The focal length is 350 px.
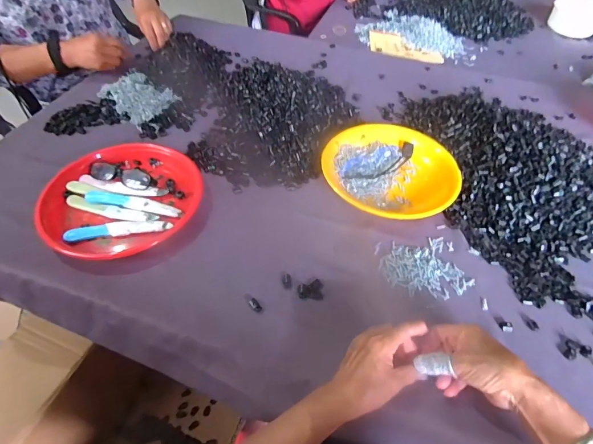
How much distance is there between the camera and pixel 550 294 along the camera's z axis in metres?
0.514

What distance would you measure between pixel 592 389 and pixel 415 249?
27.3cm

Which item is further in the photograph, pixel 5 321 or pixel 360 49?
pixel 360 49

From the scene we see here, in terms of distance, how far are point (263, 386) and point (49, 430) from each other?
1.515 feet

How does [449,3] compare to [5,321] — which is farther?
[449,3]

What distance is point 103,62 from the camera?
0.841 metres

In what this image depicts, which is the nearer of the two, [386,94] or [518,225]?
[518,225]

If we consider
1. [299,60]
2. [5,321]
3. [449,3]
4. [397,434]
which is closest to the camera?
[397,434]

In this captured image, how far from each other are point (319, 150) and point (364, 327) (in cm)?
35.9

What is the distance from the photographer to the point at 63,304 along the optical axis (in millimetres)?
510

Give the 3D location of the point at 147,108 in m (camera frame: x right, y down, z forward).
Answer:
(-0.325, -0.249, 0.761)

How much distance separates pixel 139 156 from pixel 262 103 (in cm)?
26.7

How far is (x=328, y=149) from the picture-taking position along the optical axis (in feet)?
2.227

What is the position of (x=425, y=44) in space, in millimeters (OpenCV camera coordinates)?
(397, -549, 1074)

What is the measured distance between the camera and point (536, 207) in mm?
585

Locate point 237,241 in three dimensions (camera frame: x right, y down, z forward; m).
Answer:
(-0.097, 0.031, 0.573)

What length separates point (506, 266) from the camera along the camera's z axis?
1.779ft

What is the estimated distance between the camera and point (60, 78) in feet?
3.074

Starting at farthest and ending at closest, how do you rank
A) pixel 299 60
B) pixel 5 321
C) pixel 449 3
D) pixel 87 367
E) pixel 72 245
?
pixel 449 3
pixel 299 60
pixel 5 321
pixel 87 367
pixel 72 245

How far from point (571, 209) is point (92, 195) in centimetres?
81.5

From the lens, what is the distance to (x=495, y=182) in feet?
1.996

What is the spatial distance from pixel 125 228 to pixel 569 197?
0.738 m

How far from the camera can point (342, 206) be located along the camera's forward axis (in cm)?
62.0
